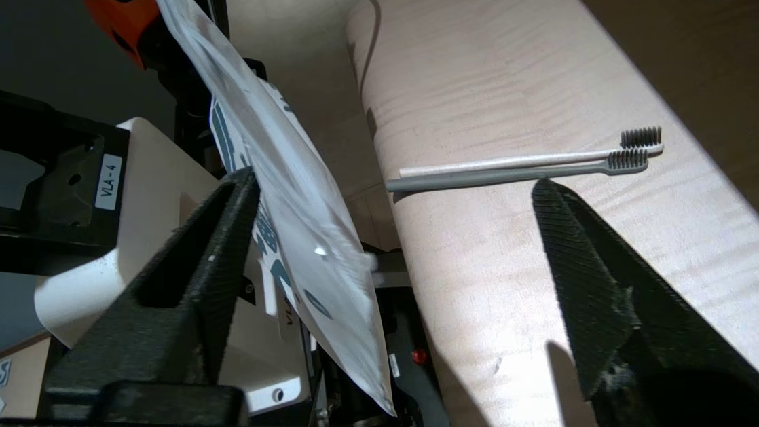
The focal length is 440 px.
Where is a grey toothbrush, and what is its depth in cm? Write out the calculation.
Location: (626, 161)
Endpoints: (385, 187), (647, 159)
Size in pixels = sqrt((647 - 385)^2 + (187 - 159)^2) = 263 px
Real size: about 18.1 cm
Depth = focal length * real size / size in pixels = 440 * 18.1 / 263 = 30.3 cm
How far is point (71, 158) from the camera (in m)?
0.27
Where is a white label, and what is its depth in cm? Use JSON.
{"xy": [110, 171], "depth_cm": 26.6}
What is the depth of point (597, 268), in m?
0.09
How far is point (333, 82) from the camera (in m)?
1.54
